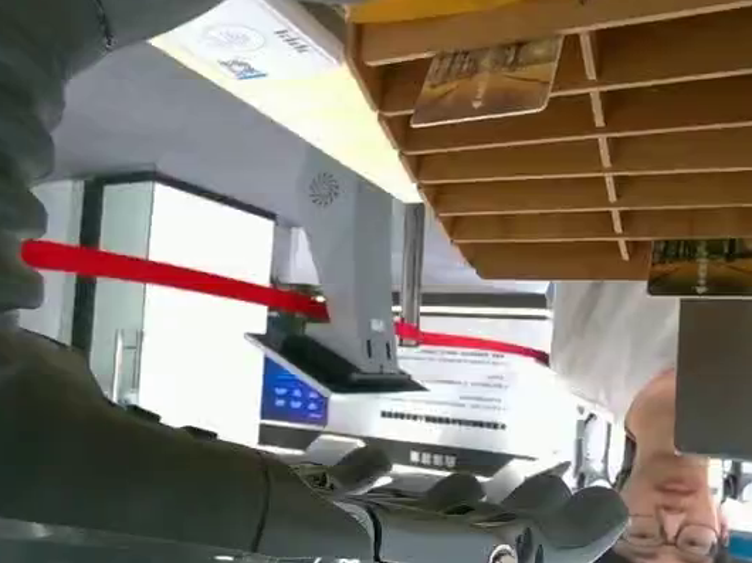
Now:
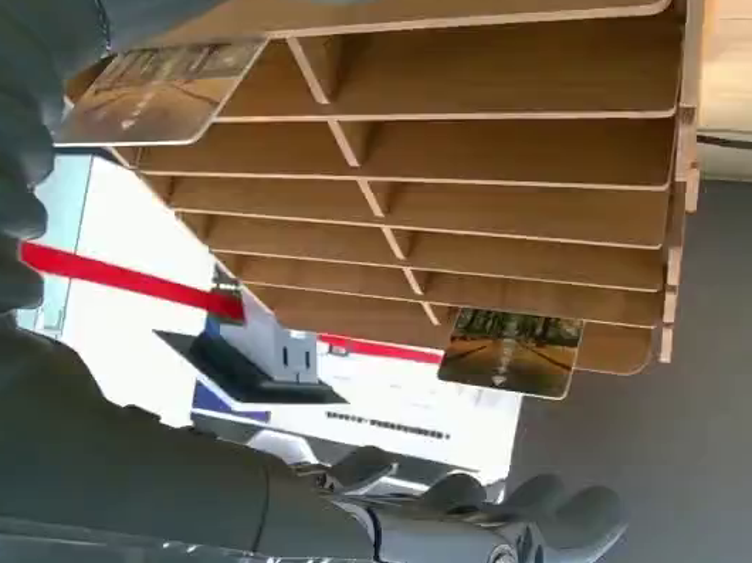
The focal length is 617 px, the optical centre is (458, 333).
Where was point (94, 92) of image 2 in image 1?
[431, 87]
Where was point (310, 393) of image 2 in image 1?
[392, 382]
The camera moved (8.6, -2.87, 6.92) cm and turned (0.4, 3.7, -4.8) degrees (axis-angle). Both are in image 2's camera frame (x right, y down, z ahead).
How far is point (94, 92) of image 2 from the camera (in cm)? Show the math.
Same point in image 1: (431, 87)
Lens distortion: small
Without the rotation = (431, 87) rotated by (-0.4, -3.7, 4.8) degrees = (412, 88)
Parallax in x = 412 − 94 = 318 px
Pixels from centre = 412 − 458 = -46 px
Depth = (focal length × move right − pixels from centre × move ahead) / parallax = (617 × 8.6 − (-46) × 6.92) / 318 = (5306.2 − (-318.32)) / 318 = 5624.52 / 318 = 17.7 cm
